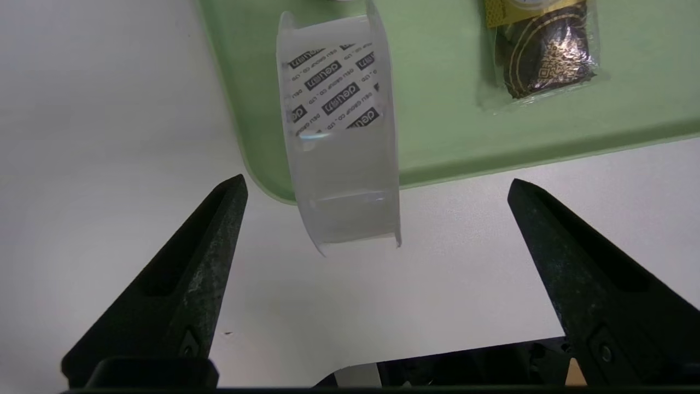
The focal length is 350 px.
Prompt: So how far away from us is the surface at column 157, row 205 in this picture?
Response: 0.236 m

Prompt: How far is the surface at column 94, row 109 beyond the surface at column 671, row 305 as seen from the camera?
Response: 0.144 m

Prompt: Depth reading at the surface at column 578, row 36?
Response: 0.161 m

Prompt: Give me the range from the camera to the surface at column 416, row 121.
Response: 0.209 m

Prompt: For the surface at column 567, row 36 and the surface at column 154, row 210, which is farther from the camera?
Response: the surface at column 154, row 210

